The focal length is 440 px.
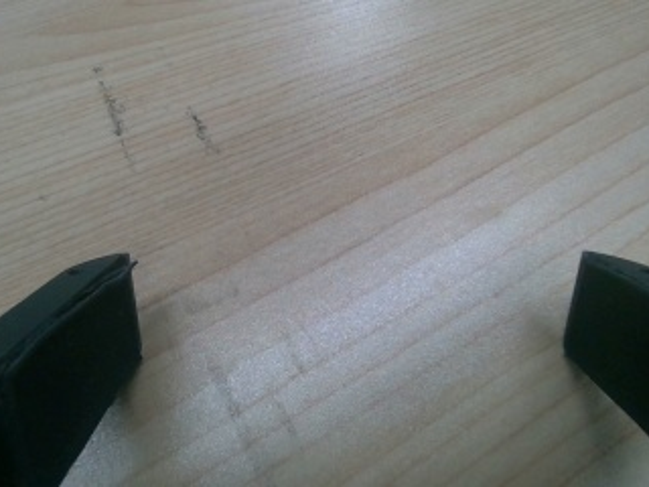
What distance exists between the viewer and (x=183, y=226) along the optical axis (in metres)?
0.11

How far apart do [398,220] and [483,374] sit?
0.04 meters

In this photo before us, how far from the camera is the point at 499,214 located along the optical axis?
0.11 meters

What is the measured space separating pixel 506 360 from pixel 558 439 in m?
0.02

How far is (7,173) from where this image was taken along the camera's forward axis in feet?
0.37

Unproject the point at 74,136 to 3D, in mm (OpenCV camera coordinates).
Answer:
(-71, -30, 120)

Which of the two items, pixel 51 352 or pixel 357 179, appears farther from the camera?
pixel 357 179

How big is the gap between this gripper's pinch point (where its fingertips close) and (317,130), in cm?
4.1

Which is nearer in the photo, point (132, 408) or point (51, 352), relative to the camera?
point (51, 352)

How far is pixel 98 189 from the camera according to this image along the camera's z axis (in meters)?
0.11

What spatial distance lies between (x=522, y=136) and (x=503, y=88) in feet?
0.06

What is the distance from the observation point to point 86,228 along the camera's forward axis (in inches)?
4.25

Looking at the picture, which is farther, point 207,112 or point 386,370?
point 207,112

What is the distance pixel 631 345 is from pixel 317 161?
79 mm

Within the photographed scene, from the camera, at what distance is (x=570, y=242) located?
0.11 m

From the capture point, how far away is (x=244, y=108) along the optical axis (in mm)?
126

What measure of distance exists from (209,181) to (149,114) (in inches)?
1.20

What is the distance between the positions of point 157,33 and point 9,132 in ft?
0.18

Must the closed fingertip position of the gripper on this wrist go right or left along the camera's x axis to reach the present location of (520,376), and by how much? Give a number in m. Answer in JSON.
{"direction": "right", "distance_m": 0.037}

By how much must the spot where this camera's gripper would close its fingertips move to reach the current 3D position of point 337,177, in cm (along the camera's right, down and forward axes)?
(-0.1, -2.5, 0.3)

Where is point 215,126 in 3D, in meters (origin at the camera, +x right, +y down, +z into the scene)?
(-0.031, -0.033, 0.123)

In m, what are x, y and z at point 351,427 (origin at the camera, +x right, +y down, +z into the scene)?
(0.005, 0.038, 0.090)

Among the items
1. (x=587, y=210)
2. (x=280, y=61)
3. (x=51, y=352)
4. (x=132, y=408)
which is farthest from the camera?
(x=280, y=61)

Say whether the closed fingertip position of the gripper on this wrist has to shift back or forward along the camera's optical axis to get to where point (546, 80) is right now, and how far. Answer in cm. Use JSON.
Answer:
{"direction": "forward", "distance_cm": 2.1}

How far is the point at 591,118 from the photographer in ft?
0.42

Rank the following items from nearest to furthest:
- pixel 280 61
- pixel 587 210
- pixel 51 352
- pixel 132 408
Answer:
pixel 51 352 < pixel 132 408 < pixel 587 210 < pixel 280 61

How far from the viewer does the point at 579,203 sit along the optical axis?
0.379 ft
